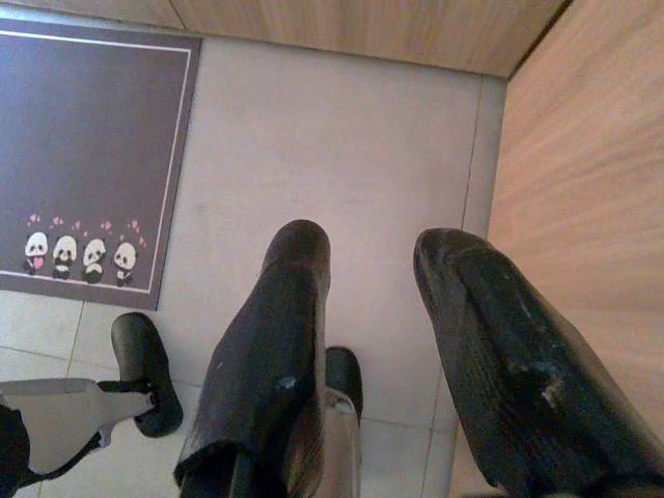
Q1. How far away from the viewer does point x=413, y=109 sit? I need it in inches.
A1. Its depth is about 26.4in.

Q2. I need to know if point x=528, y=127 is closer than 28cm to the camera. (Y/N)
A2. N

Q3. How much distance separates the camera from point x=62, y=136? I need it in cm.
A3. Estimated at 69.2cm.

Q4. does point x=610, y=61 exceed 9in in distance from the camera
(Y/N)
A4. Y

